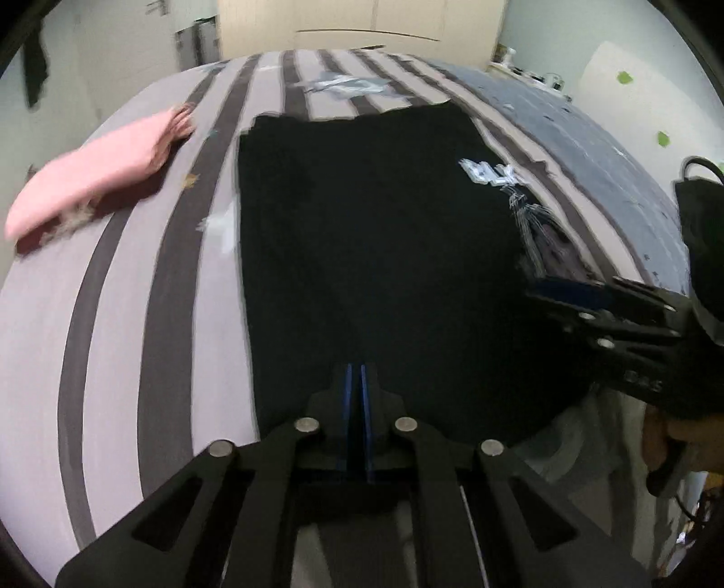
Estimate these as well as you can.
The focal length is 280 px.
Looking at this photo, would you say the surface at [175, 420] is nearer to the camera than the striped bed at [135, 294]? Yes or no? yes
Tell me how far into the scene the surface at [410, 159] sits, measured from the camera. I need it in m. roughly 0.250 meters
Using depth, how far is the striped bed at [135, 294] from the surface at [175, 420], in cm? roughly 9.9 centimeters
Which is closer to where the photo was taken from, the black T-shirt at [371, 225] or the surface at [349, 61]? the black T-shirt at [371, 225]
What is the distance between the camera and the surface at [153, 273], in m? roughly 0.166 meters
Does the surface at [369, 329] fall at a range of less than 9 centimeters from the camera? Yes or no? no
